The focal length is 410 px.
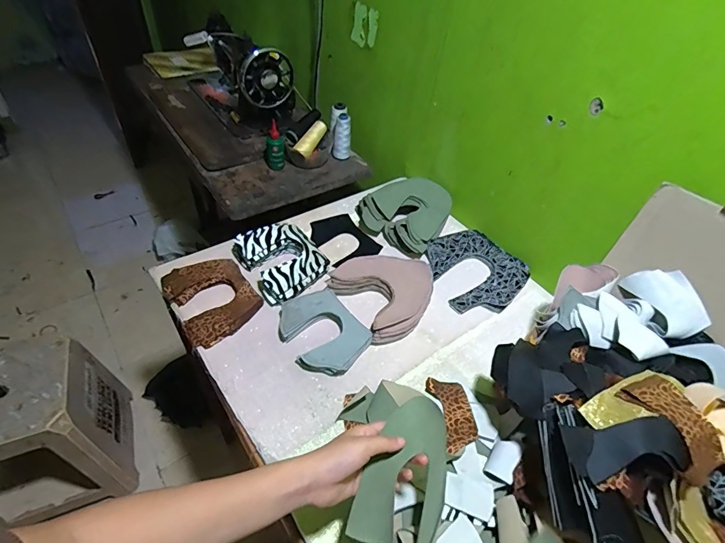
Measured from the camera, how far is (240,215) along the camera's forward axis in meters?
0.89

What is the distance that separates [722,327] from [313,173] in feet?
2.69

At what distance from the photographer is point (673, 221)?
55.6 centimetres

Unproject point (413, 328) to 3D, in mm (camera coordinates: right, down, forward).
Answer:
(88, 98, 704)

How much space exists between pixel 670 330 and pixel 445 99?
1.847 ft

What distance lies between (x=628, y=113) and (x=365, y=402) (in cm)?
55.4

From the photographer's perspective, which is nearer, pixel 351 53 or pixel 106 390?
pixel 351 53

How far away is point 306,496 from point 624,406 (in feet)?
1.20

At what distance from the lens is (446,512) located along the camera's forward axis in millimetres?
502

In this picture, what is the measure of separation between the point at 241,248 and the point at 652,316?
2.190 feet

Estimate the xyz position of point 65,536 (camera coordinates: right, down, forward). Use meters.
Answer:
(-0.214, 0.191, 0.294)

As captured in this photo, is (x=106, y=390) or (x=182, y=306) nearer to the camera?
(x=182, y=306)

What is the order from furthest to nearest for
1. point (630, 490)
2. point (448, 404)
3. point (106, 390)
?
point (106, 390), point (448, 404), point (630, 490)

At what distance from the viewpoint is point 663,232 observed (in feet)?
1.86

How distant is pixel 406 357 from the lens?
26.34 inches

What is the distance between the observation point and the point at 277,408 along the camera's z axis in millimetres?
597

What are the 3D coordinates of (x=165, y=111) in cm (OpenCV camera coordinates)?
(-52.7, -42.8, 109.3)

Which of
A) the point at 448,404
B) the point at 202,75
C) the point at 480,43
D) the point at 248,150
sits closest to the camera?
the point at 448,404

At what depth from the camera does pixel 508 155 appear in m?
0.75

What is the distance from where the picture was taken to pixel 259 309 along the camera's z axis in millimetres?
711

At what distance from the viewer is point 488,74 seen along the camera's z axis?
28.25 inches

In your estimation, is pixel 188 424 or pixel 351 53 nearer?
pixel 351 53

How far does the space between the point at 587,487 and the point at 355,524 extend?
24.8 cm
